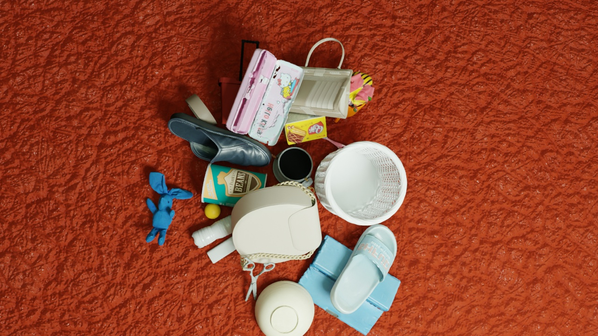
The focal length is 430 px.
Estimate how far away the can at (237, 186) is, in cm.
106.4
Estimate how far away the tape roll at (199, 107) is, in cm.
107.9
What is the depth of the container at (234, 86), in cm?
108.3
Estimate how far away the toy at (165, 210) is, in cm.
105.7
